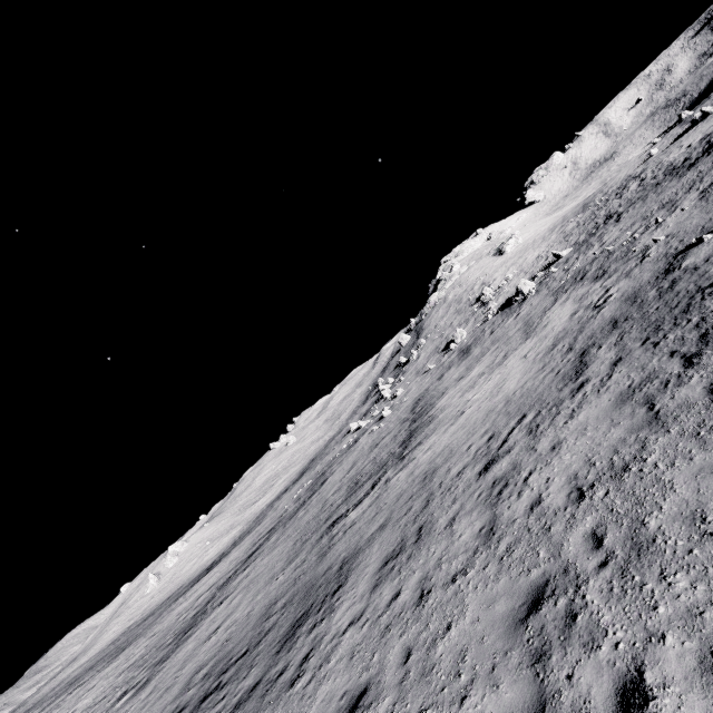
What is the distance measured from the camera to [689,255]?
13.8 m

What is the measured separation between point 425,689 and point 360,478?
17379mm

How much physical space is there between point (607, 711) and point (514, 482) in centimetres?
545

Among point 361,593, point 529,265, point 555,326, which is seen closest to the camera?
point 361,593

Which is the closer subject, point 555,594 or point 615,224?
point 555,594

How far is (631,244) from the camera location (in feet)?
68.6

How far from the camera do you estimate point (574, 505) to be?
22.5 ft

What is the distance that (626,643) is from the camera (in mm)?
4277

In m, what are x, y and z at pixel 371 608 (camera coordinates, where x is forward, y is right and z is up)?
(9.10, 0.38, -6.44)

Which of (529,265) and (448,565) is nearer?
(448,565)

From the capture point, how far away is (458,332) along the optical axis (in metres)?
45.6

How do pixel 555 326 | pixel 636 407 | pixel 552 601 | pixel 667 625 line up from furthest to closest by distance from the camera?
1. pixel 555 326
2. pixel 636 407
3. pixel 552 601
4. pixel 667 625

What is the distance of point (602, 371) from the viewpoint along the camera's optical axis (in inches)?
432

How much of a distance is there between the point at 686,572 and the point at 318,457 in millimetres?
63150

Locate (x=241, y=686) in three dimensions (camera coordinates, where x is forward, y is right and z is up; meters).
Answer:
(10.83, -3.50, -10.03)

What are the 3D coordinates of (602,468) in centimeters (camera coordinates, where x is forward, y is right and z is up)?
(717, 494, -225)

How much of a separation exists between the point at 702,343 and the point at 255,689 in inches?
577

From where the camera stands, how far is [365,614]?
9.08 metres

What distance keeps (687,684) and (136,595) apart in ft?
282

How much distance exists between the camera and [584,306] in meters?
18.2

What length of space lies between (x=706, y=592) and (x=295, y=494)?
42221 mm

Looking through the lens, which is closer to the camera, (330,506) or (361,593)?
(361,593)

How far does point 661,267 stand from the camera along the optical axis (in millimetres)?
14820
